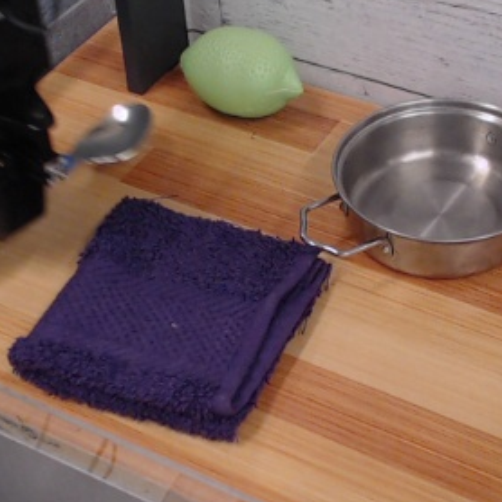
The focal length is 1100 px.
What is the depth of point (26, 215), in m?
0.484
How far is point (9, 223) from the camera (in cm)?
47.2
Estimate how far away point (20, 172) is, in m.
0.460
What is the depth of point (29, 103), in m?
0.441
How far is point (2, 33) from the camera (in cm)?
44.4
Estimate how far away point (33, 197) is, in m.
0.484
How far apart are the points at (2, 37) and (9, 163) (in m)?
0.051
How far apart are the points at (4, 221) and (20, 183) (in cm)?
1.8
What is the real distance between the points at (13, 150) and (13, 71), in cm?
3.4
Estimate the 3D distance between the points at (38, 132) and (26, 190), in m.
0.051
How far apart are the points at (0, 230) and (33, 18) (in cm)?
9.1
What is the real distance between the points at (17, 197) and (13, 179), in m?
0.019
